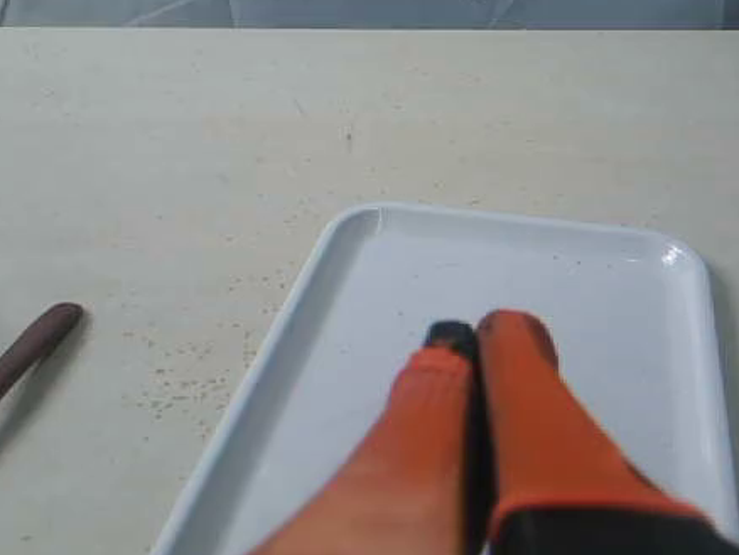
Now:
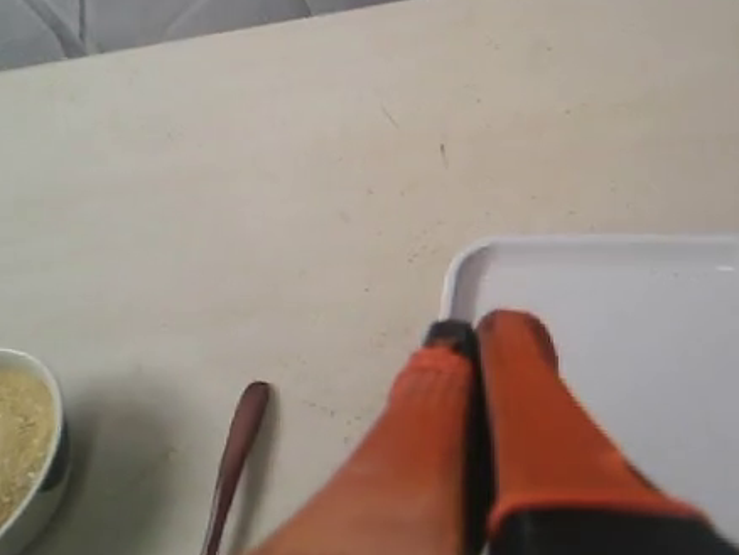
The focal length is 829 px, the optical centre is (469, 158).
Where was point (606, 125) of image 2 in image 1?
[524, 138]
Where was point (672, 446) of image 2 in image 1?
hidden
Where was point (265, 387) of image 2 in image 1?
[77, 310]
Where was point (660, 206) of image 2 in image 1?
[570, 205]
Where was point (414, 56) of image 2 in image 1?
[338, 67]
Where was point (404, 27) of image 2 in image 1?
[333, 46]
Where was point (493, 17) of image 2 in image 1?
[426, 49]
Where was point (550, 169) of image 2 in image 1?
[460, 164]
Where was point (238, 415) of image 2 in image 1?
[29, 333]
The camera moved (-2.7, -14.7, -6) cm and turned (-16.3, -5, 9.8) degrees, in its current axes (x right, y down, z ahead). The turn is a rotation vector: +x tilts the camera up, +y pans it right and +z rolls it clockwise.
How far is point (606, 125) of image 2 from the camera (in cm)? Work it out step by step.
Match in image 1: (524, 138)
Lens distortion: small
Corrected for the turn = (524, 138) rotated by (16.3, 5, -9.8) degrees = (577, -123)
Parallax in y = -123 - 125 = -248 px
Pixels from centre = -123 - 158 = -281 px
Depth = (focal length × move down - pixels from centre × move ahead) / parallax = (829 × (-14.7) - (-281) × (-6)) / (-248) = (-12186.3 - 1686) / (-248) = -13872.3 / (-248) = 55.9 cm
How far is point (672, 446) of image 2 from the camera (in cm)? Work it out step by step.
Match in image 1: hidden, so can't triangulate
Estimated depth ≈ 41.1 cm
